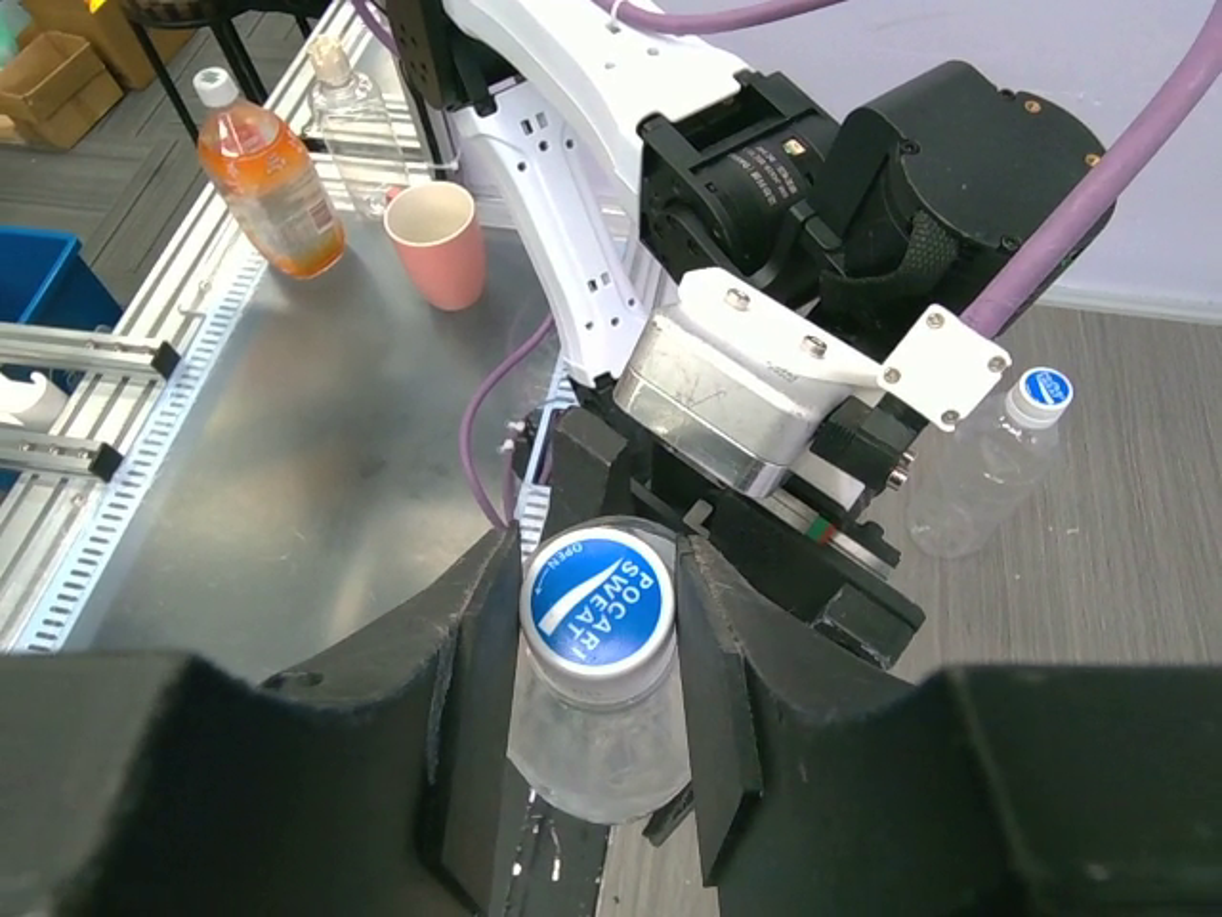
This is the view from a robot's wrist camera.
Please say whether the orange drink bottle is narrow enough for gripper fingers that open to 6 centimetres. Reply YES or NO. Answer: NO
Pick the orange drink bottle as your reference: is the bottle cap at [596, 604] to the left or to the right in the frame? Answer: right
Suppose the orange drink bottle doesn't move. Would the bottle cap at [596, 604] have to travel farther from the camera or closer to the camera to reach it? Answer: farther
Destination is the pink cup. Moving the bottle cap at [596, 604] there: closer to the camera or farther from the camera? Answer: farther
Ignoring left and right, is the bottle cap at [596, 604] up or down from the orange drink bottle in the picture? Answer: down
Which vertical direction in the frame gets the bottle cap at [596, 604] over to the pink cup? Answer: up
